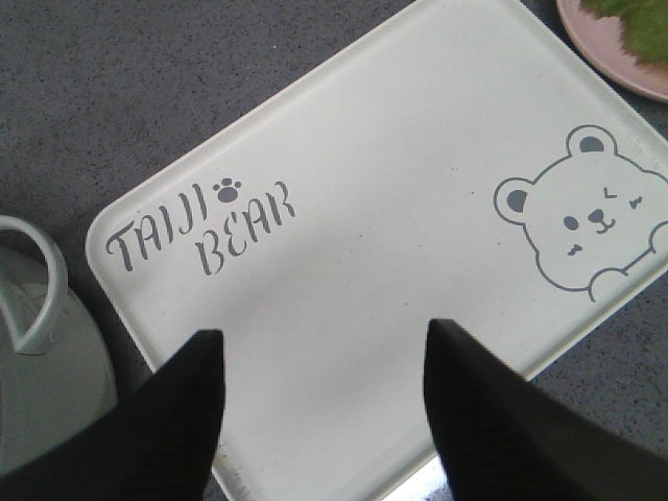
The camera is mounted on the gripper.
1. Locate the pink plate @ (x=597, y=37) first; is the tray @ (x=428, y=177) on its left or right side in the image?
left
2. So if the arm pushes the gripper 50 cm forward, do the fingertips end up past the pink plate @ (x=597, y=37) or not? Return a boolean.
True
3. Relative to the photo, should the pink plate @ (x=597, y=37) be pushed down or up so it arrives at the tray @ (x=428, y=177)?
down
